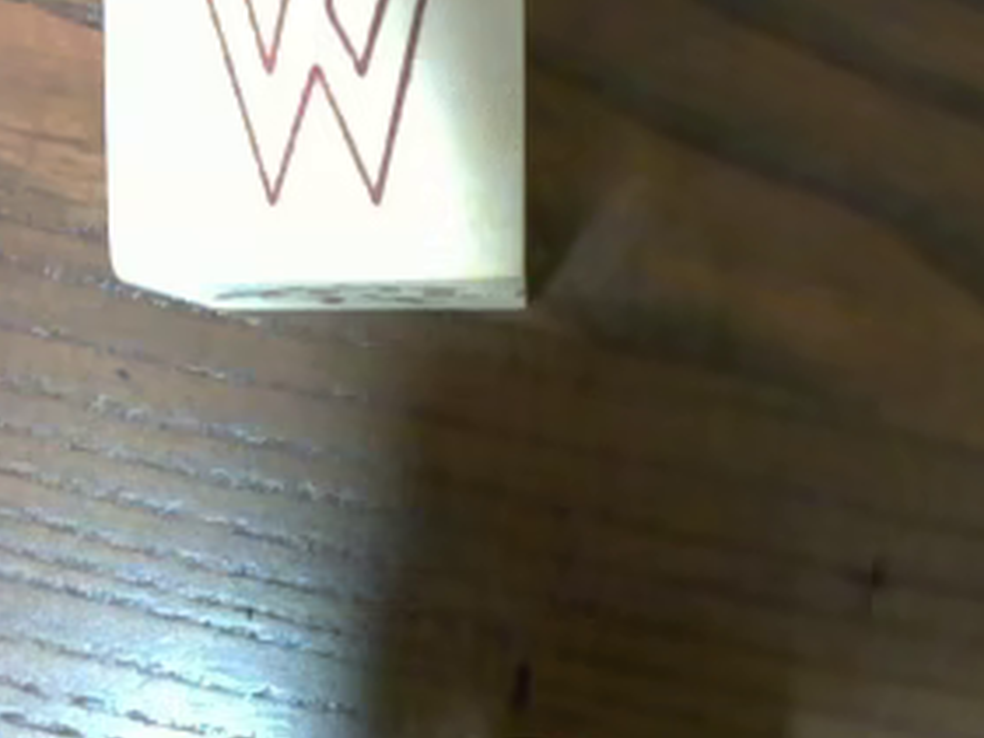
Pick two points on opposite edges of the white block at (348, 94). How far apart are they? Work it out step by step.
Physical size: about 3.0 cm
Edges: (106, 94), (520, 94)
Size in the image = 520 - 106 = 414 px
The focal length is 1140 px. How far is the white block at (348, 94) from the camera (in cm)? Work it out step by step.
Depth = focal length * physical size / size in the image = 1140 * 3.0 / 414 = 8.3 cm
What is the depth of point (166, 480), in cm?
11.4
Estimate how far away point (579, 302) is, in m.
0.117
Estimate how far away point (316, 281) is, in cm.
8.5
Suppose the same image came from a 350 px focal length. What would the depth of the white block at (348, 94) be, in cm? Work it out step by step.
Depth = focal length * physical size / size in the image = 350 * 3.0 / 414 = 2.5 cm
